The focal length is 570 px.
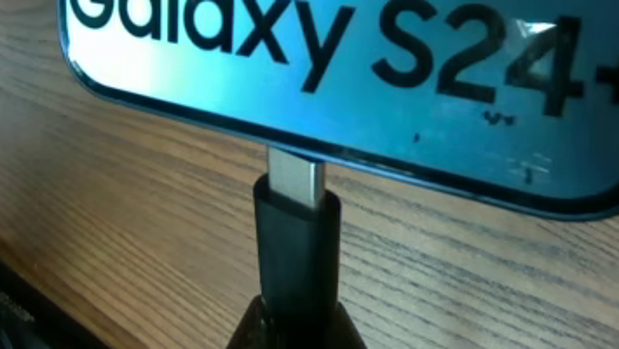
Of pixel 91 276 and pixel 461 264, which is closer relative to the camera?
pixel 461 264

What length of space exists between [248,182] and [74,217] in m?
0.14

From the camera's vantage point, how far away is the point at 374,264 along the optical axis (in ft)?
0.88

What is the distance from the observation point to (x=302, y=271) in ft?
0.26

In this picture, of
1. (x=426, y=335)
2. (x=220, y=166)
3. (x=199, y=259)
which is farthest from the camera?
(x=199, y=259)

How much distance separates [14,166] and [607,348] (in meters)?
0.35

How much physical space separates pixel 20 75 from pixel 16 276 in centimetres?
14.3

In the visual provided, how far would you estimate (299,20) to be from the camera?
61 millimetres

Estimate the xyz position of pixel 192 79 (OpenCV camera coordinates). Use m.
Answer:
(-0.014, -0.012, 0.069)

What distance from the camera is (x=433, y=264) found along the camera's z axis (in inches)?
10.01

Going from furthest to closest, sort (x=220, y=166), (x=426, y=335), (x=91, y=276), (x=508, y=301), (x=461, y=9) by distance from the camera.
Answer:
(x=91, y=276)
(x=220, y=166)
(x=426, y=335)
(x=508, y=301)
(x=461, y=9)

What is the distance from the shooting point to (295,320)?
8.3 cm

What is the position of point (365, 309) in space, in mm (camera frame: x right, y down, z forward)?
(27, 64, 277)

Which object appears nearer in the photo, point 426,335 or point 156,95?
point 156,95

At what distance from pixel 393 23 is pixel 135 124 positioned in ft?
0.92

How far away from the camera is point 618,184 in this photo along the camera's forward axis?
5.2 cm

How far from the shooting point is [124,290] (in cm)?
35.4

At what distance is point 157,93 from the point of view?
0.07 metres

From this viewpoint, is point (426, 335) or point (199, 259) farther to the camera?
point (199, 259)

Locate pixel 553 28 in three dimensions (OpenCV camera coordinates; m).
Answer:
(0.022, -0.013, 0.050)

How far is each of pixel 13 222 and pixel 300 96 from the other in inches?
15.19

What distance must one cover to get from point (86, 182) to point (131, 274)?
6.2 centimetres

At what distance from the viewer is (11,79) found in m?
0.35
